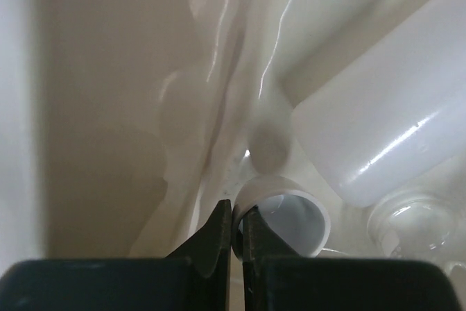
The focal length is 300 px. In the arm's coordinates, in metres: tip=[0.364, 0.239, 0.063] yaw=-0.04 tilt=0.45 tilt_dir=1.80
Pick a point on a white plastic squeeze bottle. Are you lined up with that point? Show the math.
White plastic squeeze bottle: at (441, 85)
Going straight down, the gripper lands at: (246, 168)
Offset right in the image ≈ 0.079 m
Offset up in the image ≈ 0.062 m
Image right, in the arm's axes = (cos(yaw), sin(yaw)) = (cos(-0.04), sin(-0.04)) = (0.999, -0.040)
Image up, in the arm's axes = (-sin(yaw), cos(yaw)) = (0.040, 0.999)
Move = offset right * image right + offset up * image up = 0.079 * (0.999, -0.040) + 0.062 * (0.040, 0.999) = (0.081, 0.059) m
Goal = tip + move = (0.364, 0.239) + (0.081, 0.059) = (0.445, 0.298) m
Length of the move = sqrt(0.081^2 + 0.059^2) = 0.100 m
Lined up (within 0.02 m)? 0.100 >= 0.02, so no
